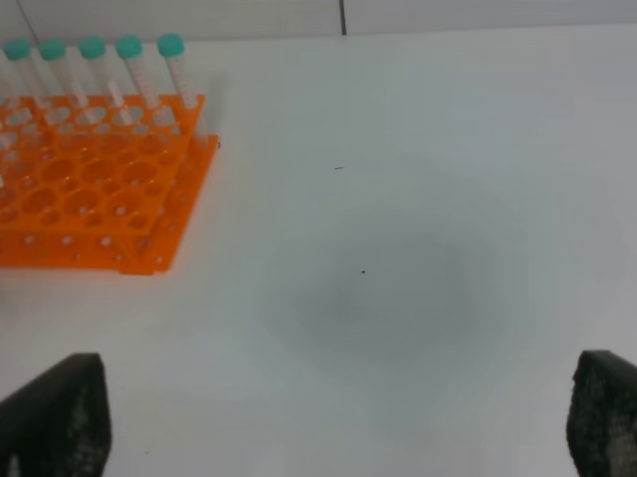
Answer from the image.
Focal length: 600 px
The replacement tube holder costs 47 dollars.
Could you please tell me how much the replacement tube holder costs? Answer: 47 dollars
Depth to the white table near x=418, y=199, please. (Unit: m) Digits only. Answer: 0.510
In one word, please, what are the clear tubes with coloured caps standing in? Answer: Rack
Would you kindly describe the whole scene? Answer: A rack with round holes sits on a pale, mostly empty surface at the left of the view. A row of capped tubes stands along the back of the rack. Dark gripper tips show at the lower left and lower right edges.
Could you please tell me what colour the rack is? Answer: The rack is orange.
